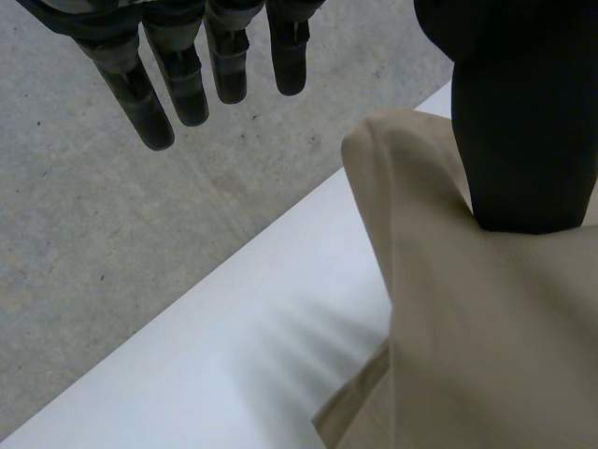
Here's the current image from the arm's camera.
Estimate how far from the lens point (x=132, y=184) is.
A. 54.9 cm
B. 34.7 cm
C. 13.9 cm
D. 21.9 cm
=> A
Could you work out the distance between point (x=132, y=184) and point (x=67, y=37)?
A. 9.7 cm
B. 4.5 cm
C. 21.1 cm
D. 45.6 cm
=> C
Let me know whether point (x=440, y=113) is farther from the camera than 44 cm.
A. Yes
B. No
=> A
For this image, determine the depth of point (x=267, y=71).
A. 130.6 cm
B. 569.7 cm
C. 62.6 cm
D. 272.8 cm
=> C
